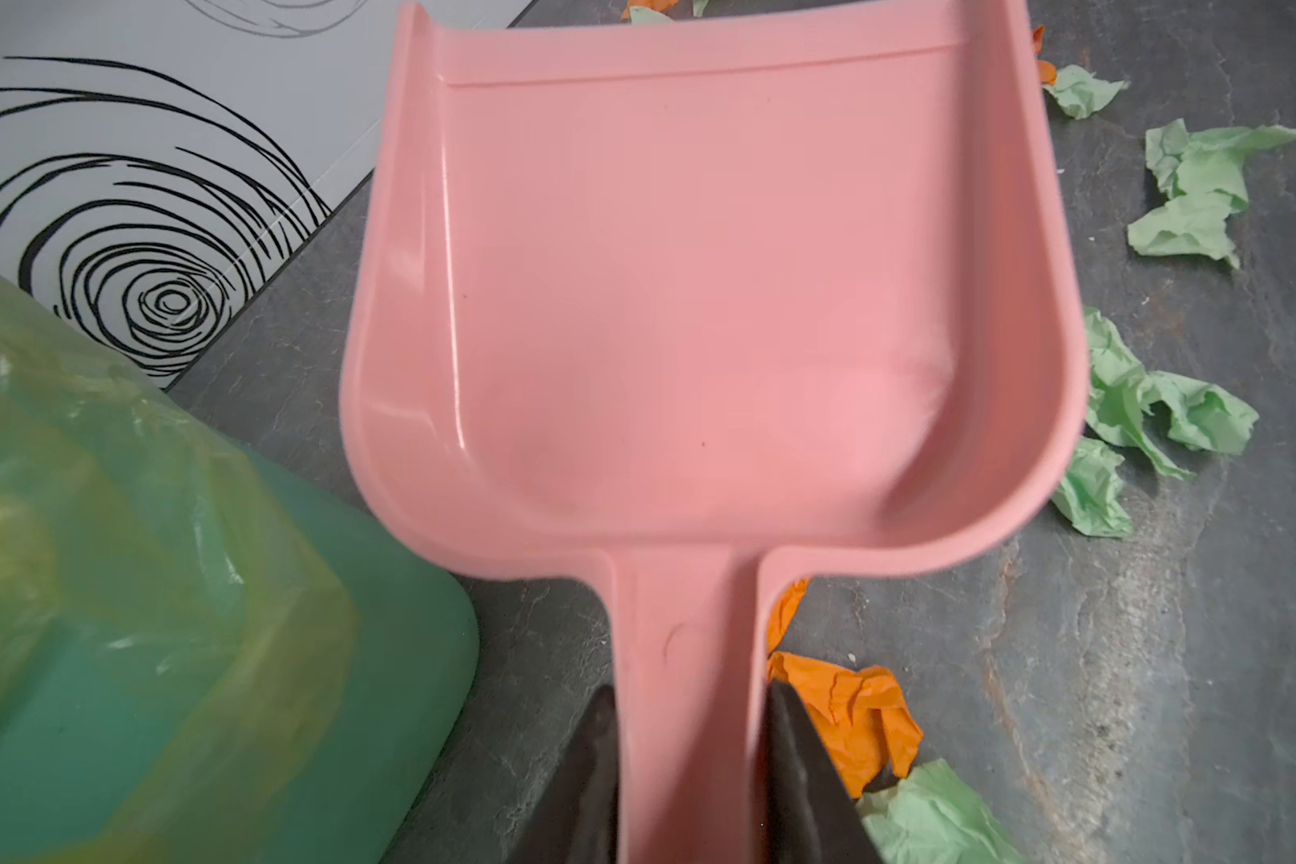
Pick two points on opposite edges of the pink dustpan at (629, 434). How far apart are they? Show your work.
Real size: about 12.6 cm
Opposite edges: (350, 462), (1084, 390)
Size in pixels = sqrt((1084 - 350)^2 + (462 - 390)^2) = 738 px
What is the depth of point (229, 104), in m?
0.44
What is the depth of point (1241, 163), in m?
0.34
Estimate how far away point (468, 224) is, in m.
0.13
